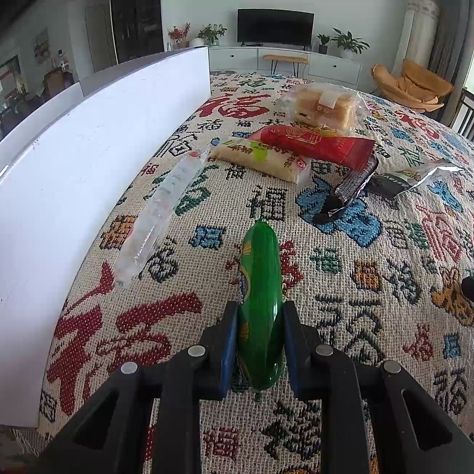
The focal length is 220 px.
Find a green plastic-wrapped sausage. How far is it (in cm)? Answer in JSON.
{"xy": [261, 295], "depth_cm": 10.8}
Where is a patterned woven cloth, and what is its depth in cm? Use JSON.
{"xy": [376, 277], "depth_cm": 14.2}
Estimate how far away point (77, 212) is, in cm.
12.3
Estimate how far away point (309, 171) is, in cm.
19.6
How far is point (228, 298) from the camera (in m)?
0.13
